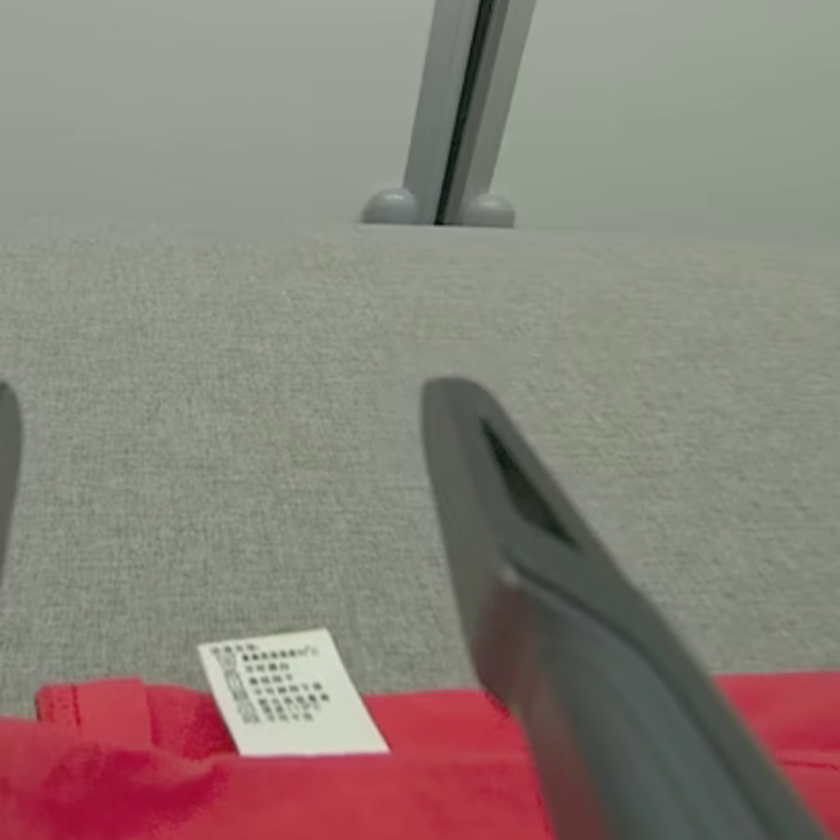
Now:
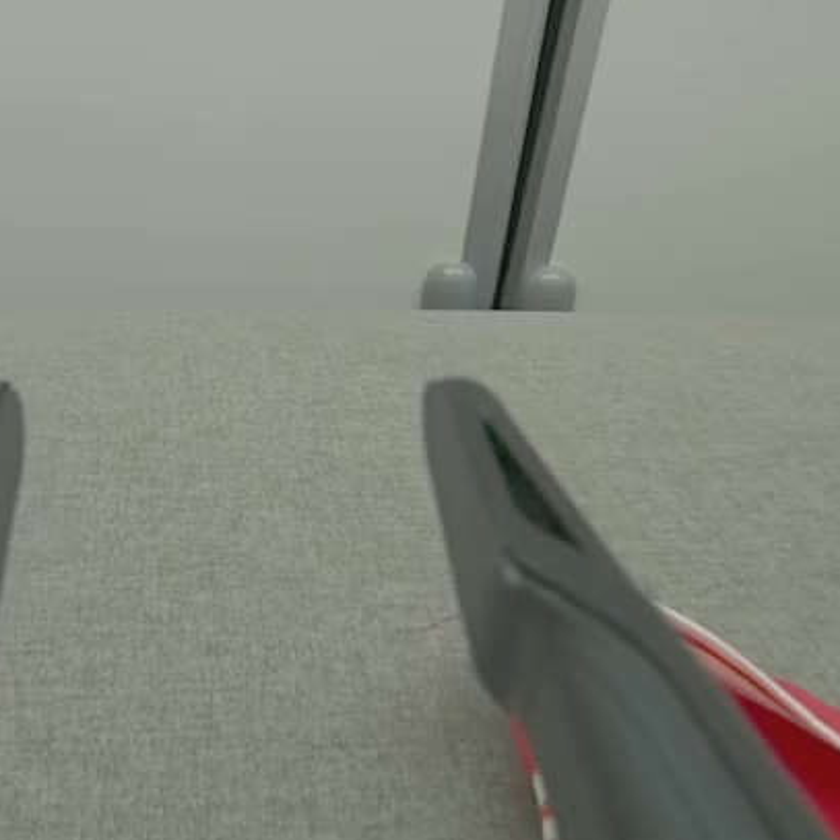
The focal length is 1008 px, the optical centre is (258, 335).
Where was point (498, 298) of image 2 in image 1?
[439, 214]
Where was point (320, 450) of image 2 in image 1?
[241, 348]
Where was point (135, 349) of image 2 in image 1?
[60, 251]
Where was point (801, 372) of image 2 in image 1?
[720, 285]
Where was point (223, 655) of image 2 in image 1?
[133, 536]
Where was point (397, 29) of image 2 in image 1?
out of view
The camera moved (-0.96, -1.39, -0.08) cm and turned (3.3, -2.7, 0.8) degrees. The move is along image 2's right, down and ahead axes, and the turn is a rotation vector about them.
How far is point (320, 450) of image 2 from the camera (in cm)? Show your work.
In image 1: (241, 348)
Lens distortion: small
With the camera's turn undone = (241, 348) rotated by (-3.3, 2.7, -0.8) degrees = (289, 406)
Disparity in y = 406 - 450 = -44 px
Pixels from centre = 406 - 335 = 71 px
Depth = (focal length * move down - pixels from centre * move ahead) / disparity = (1008 * (-1.39) - 71 * (-0.08)) / (-44) = (-1401.12 - (-5.68)) / (-44) = -1395.44 / (-44) = 31.7 cm
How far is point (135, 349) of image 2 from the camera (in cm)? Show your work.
In image 1: (60, 251)
Lens distortion: small
With the camera's turn undone = (60, 251) rotated by (-3.3, 2.7, -0.8) degrees = (109, 312)
Disparity in y = 312 - 349 = -37 px
Pixels from centre = 312 - 335 = -23 px
Depth = (focal length * move down - pixels from centre * move ahead) / disparity = (1008 * (-1.39) - (-23) * (-0.08)) / (-37) = (-1401.12 - 1.84) / (-37) = -1402.96 / (-37) = 37.9 cm
